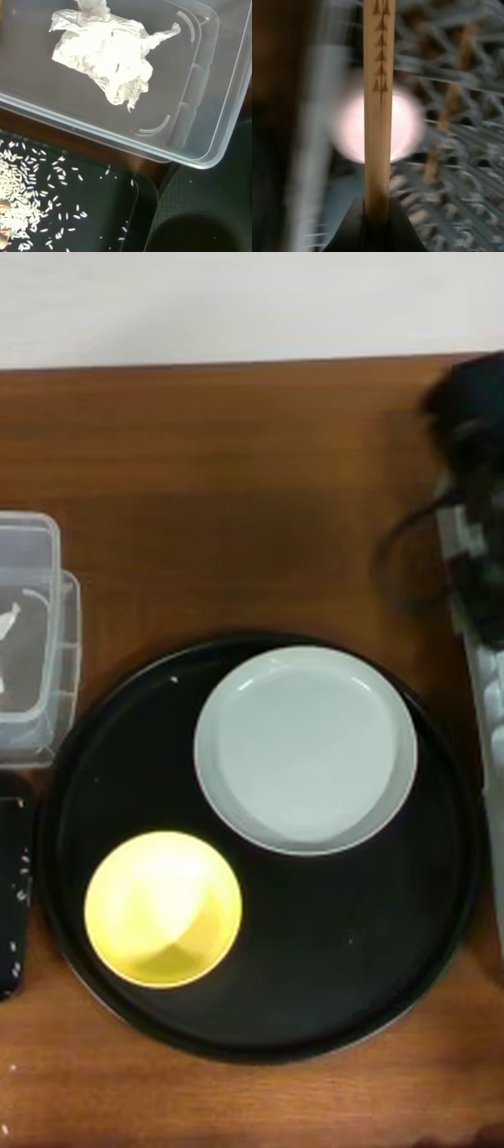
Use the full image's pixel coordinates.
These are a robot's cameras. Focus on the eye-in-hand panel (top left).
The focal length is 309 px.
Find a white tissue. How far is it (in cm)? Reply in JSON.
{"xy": [107, 54], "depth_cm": 29.8}
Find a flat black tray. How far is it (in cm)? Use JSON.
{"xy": [102, 215], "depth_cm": 32.2}
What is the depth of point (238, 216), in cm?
34.9
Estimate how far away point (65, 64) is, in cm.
31.9
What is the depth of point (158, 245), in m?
0.33
